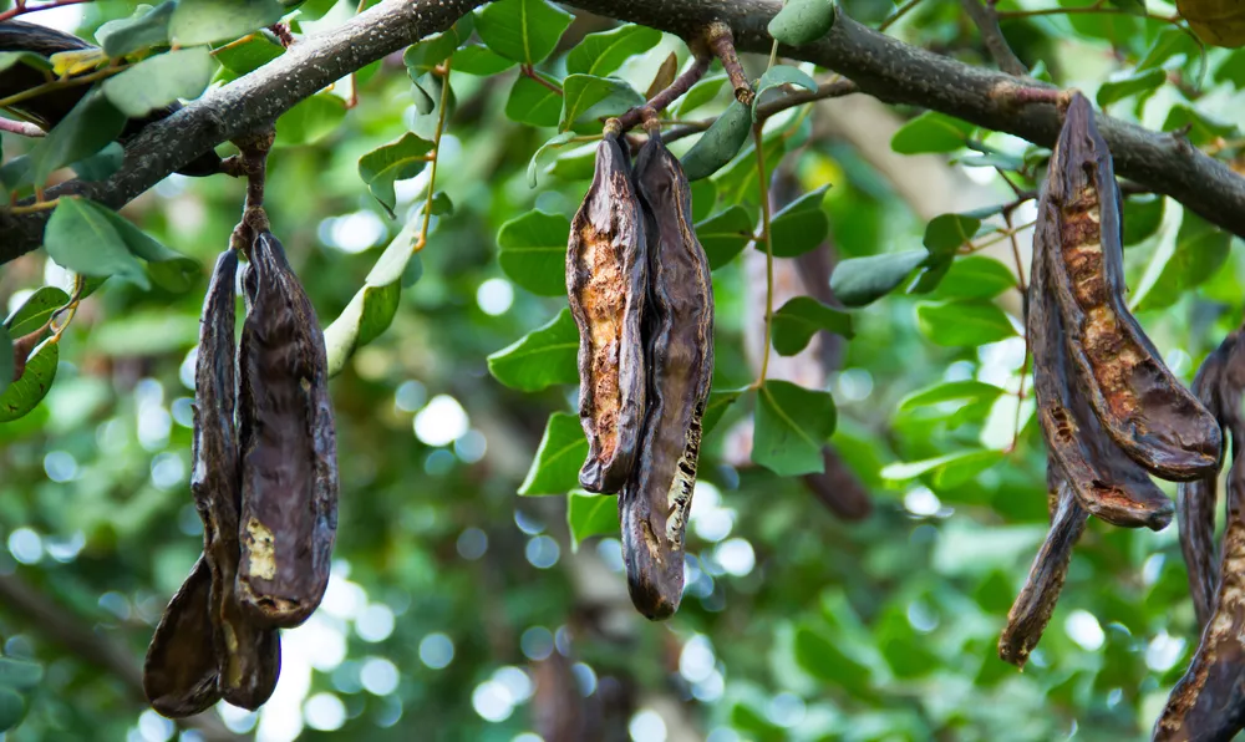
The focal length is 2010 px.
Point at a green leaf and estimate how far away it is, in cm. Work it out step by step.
Position in the image: (371, 303)
Edge pixels: (329, 375), (417, 220)
Size in pixels = √((417 − 329)² + (375 − 220)²) = 178 px
True size ≈ 5.9 cm
Distance = focal length × true size ÷ size in pixels = 2010 × 5.9 ÷ 178 = 66.6 cm
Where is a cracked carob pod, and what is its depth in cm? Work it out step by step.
Position in the image: (667, 385)
Edge pixels: (656, 131), (656, 616)
Size in pixels = 616 − 131 = 485 px
True size ≈ 13.1 cm
Distance = focal length × true size ÷ size in pixels = 2010 × 13.1 ÷ 485 = 54.3 cm
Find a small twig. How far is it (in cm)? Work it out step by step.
Position in the image: (667, 92)
Edge pixels: (621, 128), (712, 59)
Size in pixels = √((712 − 621)² + (128 − 59)²) = 114 px
True size ≈ 3.3 cm
Distance = focal length × true size ÷ size in pixels = 2010 × 3.3 ÷ 114 = 58.2 cm
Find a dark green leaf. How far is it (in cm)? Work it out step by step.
Position in the image: (792, 428)
Edge pixels: (787, 476), (796, 385)
Size in pixels = √((796 − 787)² + (476 − 385)²) = 91 px
True size ≈ 3.3 cm
Distance = focal length × true size ÷ size in pixels = 2010 × 3.3 ÷ 91 = 72.9 cm
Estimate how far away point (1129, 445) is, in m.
0.551
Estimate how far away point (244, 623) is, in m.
0.526
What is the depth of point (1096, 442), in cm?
56.6
